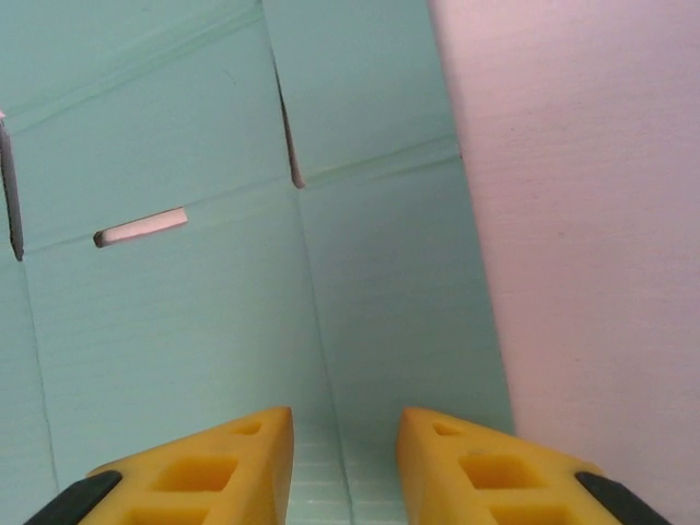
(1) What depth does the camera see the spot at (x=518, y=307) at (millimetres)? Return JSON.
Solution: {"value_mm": 84}
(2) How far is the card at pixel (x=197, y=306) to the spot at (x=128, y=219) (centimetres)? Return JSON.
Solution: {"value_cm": 3.6}
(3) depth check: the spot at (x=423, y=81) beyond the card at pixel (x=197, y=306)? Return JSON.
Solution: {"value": false}
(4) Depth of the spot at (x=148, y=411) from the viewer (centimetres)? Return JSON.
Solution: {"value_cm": 12.3}
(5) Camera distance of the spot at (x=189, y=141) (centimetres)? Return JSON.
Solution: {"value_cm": 11.7}
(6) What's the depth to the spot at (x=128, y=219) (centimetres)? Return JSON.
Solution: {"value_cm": 12.6}
